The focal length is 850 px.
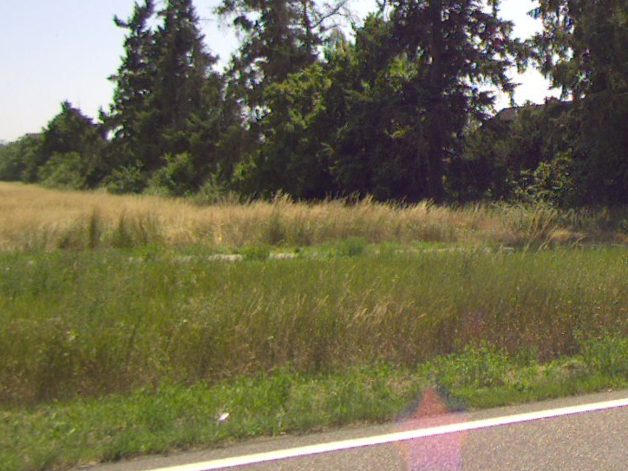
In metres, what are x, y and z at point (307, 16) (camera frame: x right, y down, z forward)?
(-0.40, -13.74, 56.06)

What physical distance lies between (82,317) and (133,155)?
7669cm

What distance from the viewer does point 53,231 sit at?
19.3 meters

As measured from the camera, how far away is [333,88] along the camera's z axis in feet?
135

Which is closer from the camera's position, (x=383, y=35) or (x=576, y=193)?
(x=576, y=193)

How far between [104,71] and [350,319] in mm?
78942

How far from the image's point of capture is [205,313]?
6.57 metres

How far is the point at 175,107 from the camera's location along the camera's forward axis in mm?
78764

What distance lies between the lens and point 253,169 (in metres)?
42.7

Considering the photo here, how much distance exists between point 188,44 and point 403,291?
2851 inches

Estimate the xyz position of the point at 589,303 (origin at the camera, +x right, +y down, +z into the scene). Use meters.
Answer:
(2.62, 0.64, 7.93)

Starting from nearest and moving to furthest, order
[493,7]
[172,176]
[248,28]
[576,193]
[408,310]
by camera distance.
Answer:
1. [408,310]
2. [576,193]
3. [493,7]
4. [248,28]
5. [172,176]

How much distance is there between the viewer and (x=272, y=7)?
170 feet

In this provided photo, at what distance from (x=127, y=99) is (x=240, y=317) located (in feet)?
261

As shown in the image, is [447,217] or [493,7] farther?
[493,7]

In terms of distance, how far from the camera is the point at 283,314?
6842mm

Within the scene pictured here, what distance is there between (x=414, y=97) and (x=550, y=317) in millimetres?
30332

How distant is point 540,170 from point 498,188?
2.20m

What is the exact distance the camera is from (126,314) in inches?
255

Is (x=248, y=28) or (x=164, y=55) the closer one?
(x=248, y=28)

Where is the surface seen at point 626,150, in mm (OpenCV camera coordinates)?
(12697, -3275, 33256)

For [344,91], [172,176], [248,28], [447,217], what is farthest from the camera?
[172,176]

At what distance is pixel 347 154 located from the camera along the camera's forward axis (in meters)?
38.7
